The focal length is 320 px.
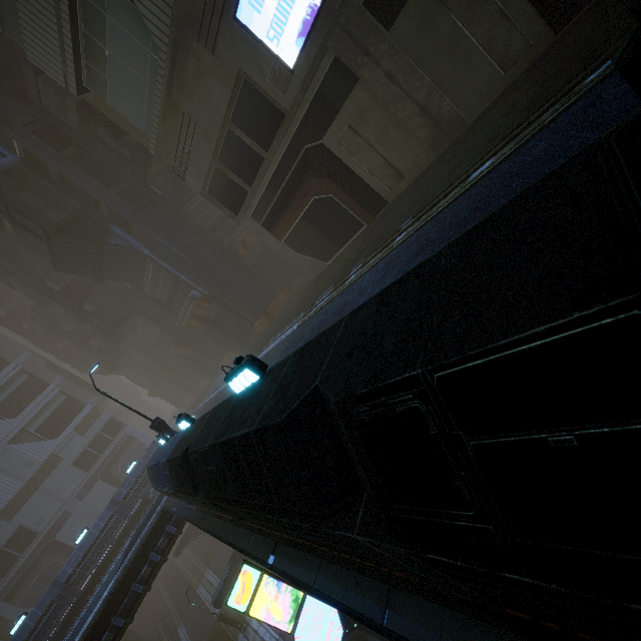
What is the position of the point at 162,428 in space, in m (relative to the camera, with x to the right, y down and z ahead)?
(-7.96, 5.43, 16.17)

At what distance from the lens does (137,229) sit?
2606cm

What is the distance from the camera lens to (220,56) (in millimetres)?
14000

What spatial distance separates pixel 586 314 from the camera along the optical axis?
1115 millimetres

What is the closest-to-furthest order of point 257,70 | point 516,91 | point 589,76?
point 589,76, point 516,91, point 257,70

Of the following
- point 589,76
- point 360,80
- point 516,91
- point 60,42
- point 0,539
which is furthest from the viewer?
point 0,539

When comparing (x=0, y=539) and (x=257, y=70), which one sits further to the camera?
(x=0, y=539)

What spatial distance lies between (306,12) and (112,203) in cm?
2017

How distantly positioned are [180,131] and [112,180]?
1148 centimetres

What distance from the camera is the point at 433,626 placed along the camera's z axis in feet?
9.77

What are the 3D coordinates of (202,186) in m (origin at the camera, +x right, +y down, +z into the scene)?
(-7.27, -8.26, 19.80)

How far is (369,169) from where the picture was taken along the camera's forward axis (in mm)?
15164

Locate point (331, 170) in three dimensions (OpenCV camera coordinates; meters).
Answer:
(0.52, -7.47, 16.00)

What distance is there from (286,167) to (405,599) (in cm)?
1757

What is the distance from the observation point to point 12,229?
1098 inches

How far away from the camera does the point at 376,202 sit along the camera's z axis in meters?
16.4

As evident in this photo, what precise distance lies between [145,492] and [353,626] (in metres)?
23.5

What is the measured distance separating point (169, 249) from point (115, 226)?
516 centimetres

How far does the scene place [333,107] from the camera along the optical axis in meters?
13.9

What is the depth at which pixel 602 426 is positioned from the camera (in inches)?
45.4

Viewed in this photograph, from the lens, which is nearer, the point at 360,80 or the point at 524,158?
the point at 524,158

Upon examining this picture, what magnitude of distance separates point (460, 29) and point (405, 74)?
6.72 ft
